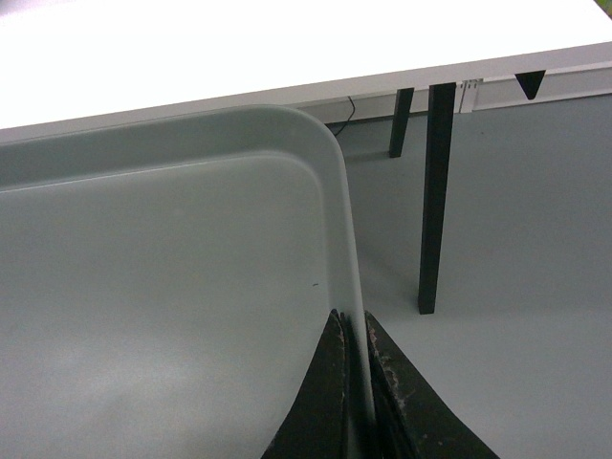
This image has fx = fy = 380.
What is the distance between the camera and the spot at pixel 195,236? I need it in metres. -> 0.129 m
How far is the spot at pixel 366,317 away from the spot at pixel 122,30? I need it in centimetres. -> 53.0 cm
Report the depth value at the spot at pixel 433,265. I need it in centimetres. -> 82.6 cm
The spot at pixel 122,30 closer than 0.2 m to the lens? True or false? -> false
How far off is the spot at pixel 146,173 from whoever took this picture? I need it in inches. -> 5.9 in
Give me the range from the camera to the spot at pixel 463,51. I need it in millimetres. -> 357 mm
